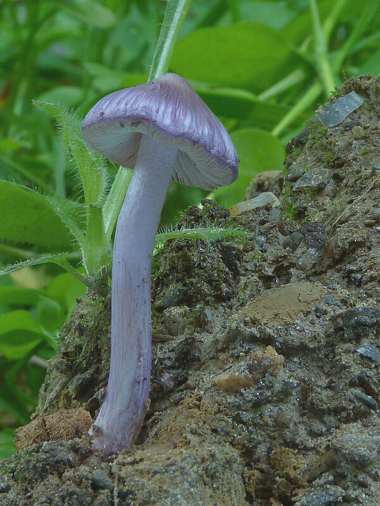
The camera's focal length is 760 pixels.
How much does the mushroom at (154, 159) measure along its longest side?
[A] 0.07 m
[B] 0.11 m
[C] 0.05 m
[C] 0.05 m
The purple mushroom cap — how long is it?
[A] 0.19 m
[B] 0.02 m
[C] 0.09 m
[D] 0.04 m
[B] 0.02 m
